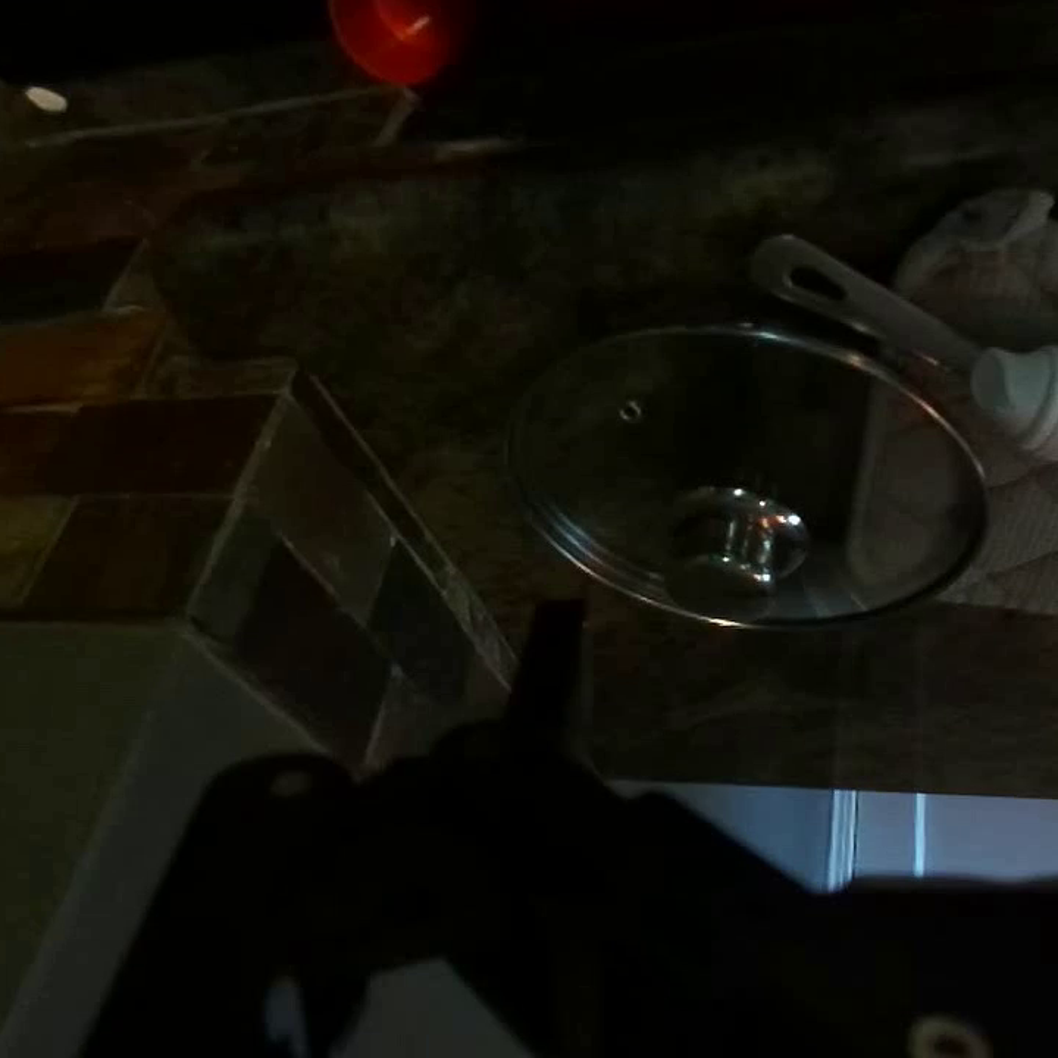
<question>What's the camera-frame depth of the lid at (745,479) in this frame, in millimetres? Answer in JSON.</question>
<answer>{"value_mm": 430}</answer>
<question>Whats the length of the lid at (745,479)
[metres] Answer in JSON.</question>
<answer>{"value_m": 0.188}</answer>
